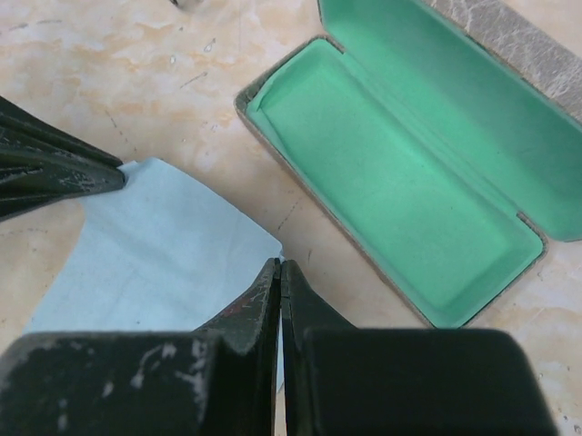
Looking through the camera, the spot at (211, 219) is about 0.180 m away.
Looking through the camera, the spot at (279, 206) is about 0.193 m away.
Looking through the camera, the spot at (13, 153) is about 0.135 m away.
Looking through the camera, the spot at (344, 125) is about 0.197 m away.
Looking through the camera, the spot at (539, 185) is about 0.145 m away.
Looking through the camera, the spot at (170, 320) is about 0.186 m away.
